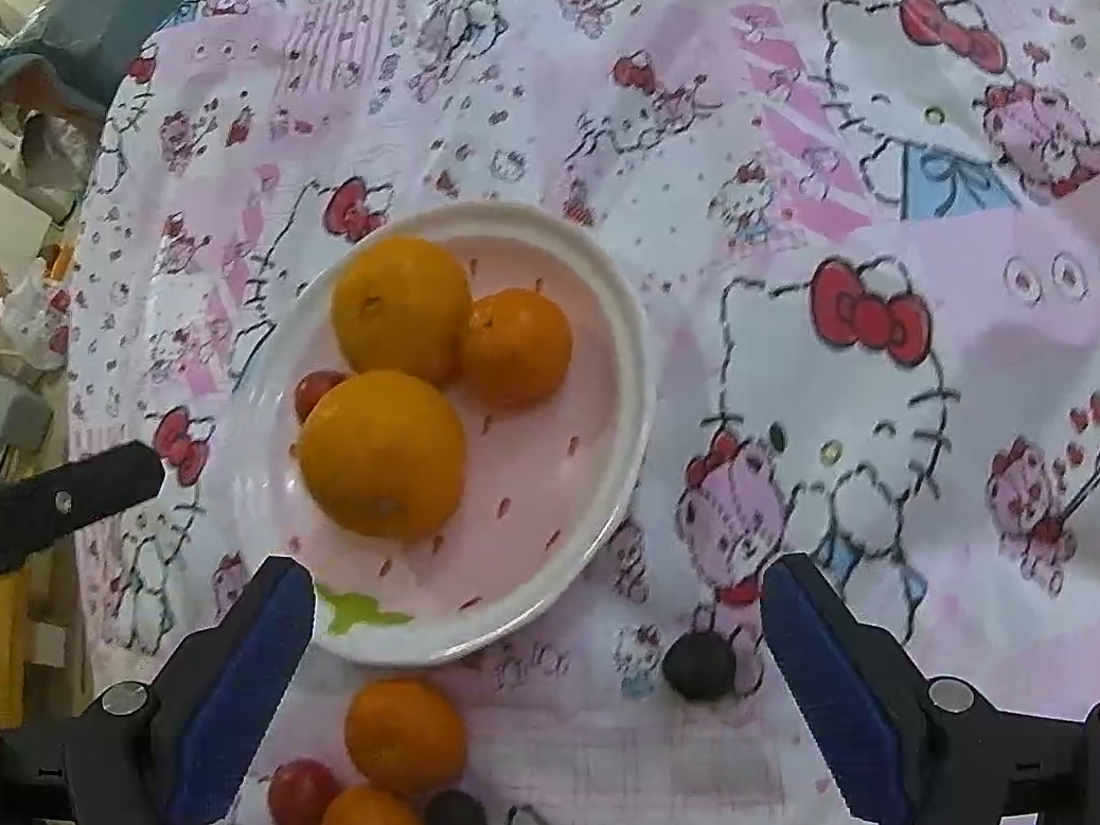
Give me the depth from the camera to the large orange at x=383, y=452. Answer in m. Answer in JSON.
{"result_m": 0.221}
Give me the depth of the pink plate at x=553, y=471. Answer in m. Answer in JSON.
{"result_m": 0.245}
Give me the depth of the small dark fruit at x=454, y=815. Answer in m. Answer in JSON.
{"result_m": 0.195}
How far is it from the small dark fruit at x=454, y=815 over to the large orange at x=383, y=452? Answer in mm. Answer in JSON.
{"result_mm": 134}
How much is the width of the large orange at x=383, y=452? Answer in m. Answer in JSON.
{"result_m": 0.063}
